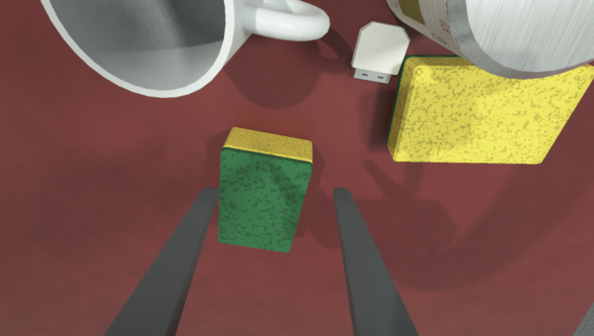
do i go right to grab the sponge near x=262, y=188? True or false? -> False
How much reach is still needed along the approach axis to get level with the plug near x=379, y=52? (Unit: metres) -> 0.10 m.
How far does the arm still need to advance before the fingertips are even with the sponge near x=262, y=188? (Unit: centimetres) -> The sponge near x=262, y=188 is 7 cm ahead.
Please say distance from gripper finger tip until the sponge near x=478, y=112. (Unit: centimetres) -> The sponge near x=478, y=112 is 15 cm away.
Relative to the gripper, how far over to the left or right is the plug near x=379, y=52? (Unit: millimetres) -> For the plug near x=379, y=52: 67 mm right.
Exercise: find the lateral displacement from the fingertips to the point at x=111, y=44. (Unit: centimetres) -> Close to 7 cm left.
